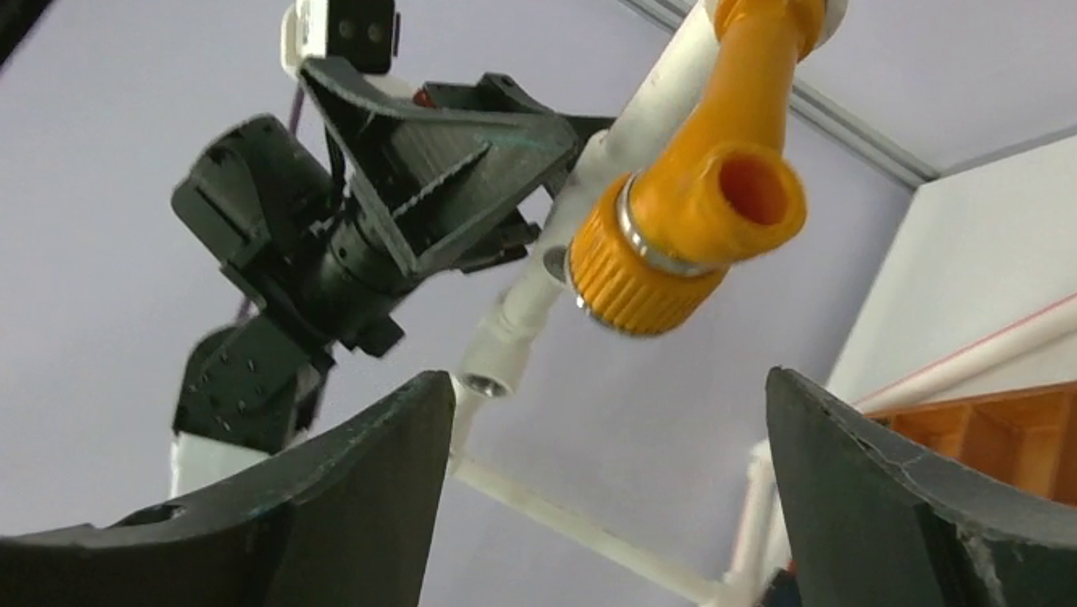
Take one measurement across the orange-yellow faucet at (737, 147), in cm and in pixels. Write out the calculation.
Physical span ≈ 9.7 cm
Endpoints: (627, 332), (825, 2)
Span in the image = √((825 − 627)² + (332 − 2)²) = 385 px
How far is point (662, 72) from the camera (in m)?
0.256
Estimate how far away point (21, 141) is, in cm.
67.9
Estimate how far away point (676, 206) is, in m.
0.128
